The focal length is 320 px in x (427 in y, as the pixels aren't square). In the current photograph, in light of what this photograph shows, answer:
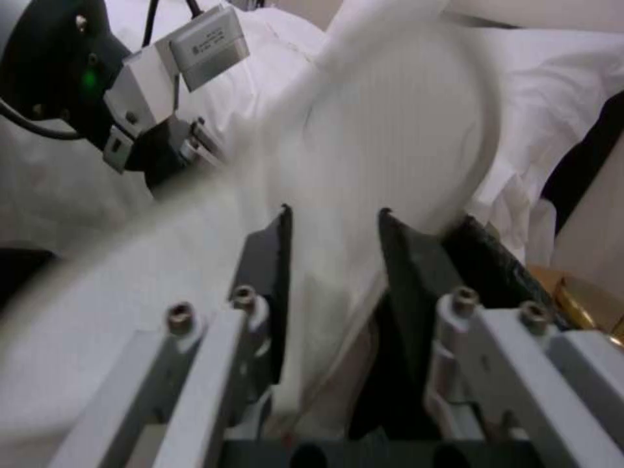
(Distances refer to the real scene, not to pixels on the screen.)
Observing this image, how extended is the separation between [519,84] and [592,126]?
19.2cm

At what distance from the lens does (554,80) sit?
749mm

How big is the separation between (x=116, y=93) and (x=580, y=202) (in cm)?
106.1

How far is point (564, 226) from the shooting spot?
2.843 feet

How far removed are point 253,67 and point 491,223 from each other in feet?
1.361

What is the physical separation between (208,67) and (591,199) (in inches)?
39.74

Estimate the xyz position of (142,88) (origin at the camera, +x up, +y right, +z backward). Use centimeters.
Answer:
(6.1, -9.5, -17.3)

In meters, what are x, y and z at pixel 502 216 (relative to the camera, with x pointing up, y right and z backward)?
(0.024, 0.313, -0.520)

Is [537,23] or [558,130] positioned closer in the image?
[558,130]

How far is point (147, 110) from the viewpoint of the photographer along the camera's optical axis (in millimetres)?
178

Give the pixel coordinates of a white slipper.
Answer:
[383, 143]

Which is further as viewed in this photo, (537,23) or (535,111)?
(537,23)

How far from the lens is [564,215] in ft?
2.798

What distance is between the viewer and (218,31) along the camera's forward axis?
0.612ft

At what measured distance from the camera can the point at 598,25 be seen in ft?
2.720

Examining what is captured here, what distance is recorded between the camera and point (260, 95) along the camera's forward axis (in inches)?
17.11

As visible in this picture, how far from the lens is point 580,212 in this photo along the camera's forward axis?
0.840m
